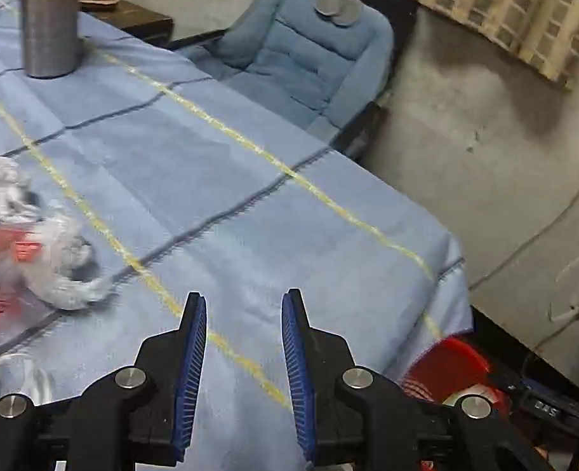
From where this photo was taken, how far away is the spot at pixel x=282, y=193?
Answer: ~0.314m
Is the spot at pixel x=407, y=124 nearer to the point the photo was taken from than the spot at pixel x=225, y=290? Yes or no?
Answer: no
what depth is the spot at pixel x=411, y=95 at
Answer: ~0.999m
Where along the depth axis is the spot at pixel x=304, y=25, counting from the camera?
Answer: ~0.927m
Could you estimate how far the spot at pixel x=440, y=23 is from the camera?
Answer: ~0.848m
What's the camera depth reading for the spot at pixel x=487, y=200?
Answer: ~1.023m
